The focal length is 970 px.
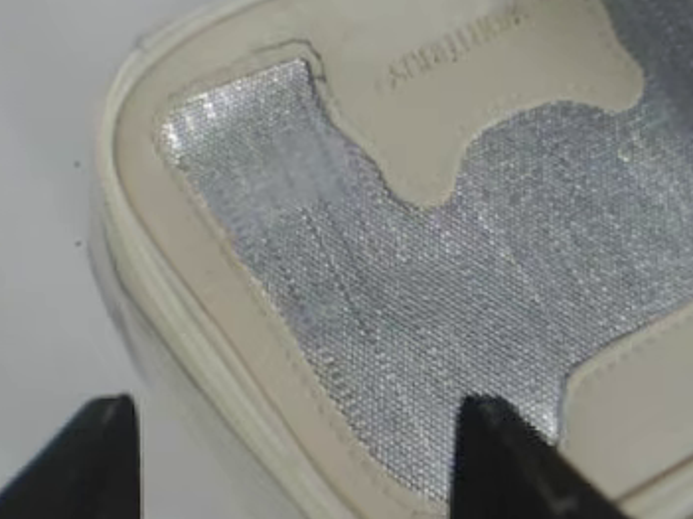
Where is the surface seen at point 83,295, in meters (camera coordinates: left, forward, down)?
(0.098, 0.358, 0.013)

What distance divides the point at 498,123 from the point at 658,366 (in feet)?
0.21

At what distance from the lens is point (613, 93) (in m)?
0.24

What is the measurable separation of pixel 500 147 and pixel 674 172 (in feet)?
0.14

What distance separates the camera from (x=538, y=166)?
0.760ft

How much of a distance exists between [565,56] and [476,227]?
0.05 meters

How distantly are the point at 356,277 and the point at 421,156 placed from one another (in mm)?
34

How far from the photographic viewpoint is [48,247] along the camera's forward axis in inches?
14.25

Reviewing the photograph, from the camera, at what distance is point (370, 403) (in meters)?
0.21

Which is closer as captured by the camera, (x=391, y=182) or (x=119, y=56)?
(x=391, y=182)

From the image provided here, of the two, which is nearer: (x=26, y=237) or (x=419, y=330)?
(x=419, y=330)

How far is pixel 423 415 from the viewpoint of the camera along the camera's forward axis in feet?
0.69

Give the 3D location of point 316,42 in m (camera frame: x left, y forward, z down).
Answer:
(0.007, 0.233, -0.053)

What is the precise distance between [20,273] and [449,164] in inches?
7.76

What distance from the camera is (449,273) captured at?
22.1cm

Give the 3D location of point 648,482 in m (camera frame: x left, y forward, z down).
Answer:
(-0.063, 0.215, 0.047)

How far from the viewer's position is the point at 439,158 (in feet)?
0.75

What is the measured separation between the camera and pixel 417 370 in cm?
21.3

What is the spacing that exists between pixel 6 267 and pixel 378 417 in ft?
0.67

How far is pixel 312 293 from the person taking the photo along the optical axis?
215 millimetres

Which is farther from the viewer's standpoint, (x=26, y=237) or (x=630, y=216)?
(x=26, y=237)
